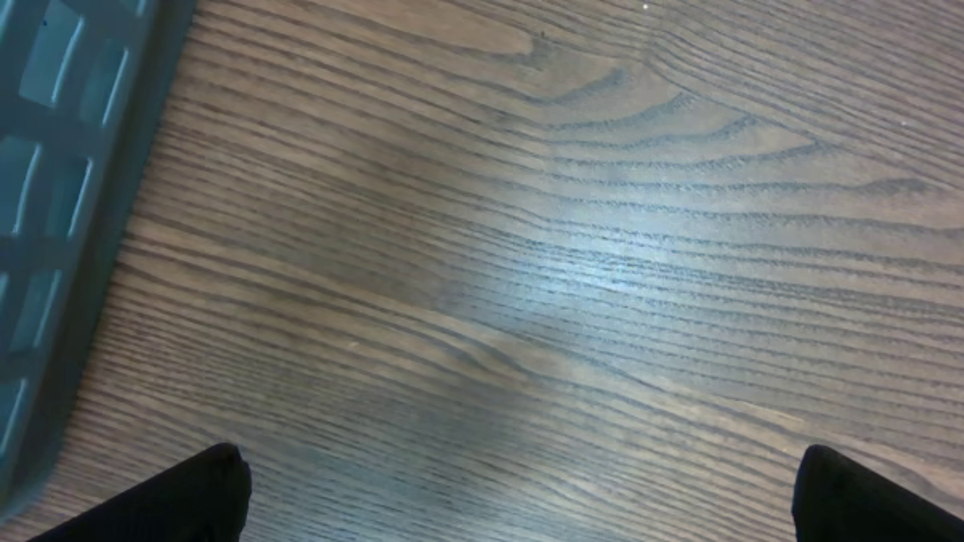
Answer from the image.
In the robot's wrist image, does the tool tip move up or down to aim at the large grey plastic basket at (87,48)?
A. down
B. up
B
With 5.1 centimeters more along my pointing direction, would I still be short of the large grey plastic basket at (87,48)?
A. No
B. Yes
B
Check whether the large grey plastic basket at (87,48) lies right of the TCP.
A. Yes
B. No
B
